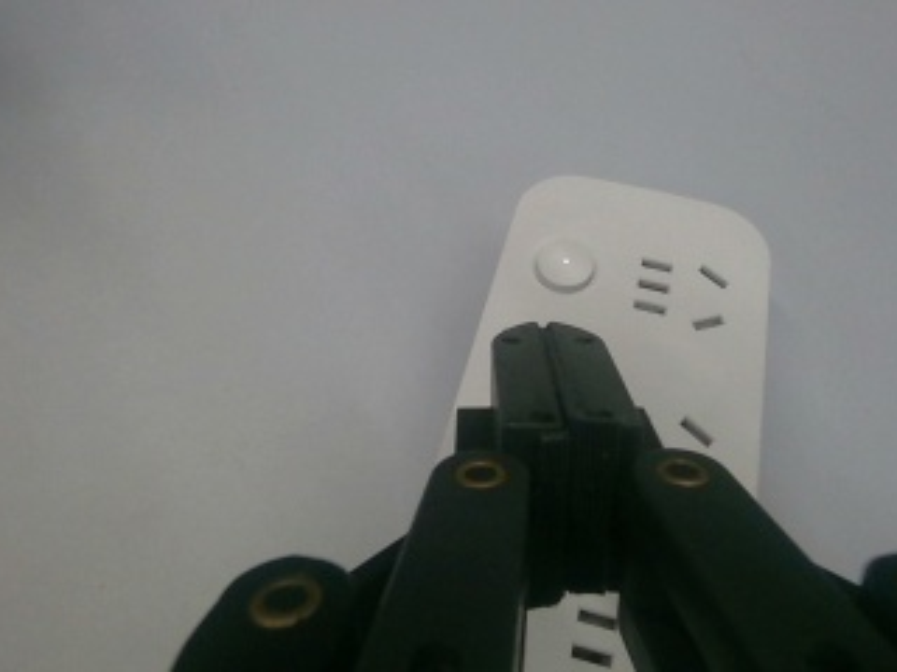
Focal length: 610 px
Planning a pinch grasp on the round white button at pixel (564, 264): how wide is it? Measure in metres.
0.014
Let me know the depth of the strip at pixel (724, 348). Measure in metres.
0.144
